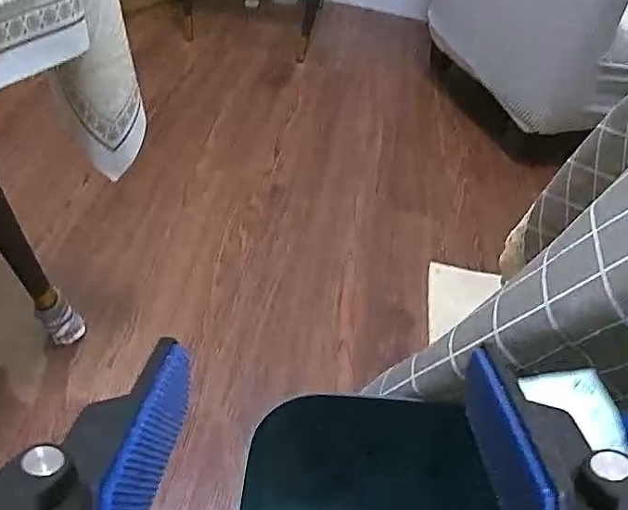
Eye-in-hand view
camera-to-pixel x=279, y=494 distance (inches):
20.9
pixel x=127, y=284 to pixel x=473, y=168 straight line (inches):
28.5
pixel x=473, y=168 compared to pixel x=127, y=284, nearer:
pixel x=127, y=284
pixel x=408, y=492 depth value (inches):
20.6
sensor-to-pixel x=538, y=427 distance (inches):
3.5
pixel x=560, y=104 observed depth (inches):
40.5
